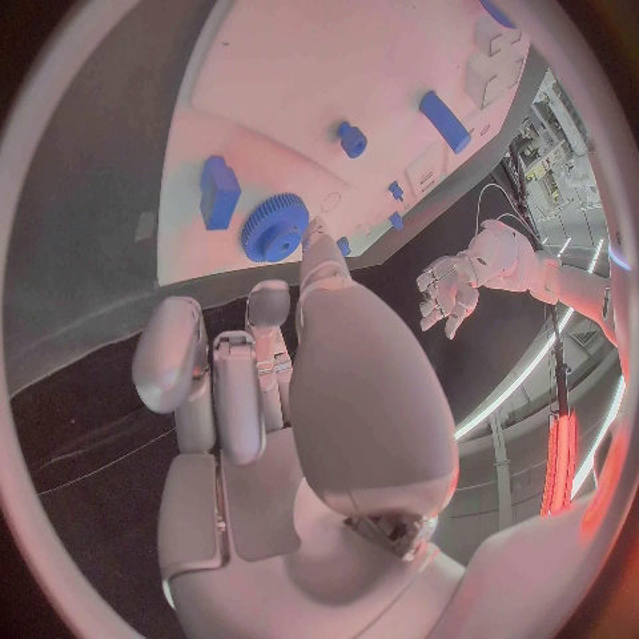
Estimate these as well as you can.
[request] Give a pixel on a small blue block, and its distance along the optical axis in millimeters. Write "skip" for anything that's not in the picture.
[reply] column 218, row 191, 61 millimeters
[request] What distance is the spot at pixel column 361, row 161 from the camera at? Report lengths in millimeters.
[reply] 117
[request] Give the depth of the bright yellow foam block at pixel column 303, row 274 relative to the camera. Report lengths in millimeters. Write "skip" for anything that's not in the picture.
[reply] skip
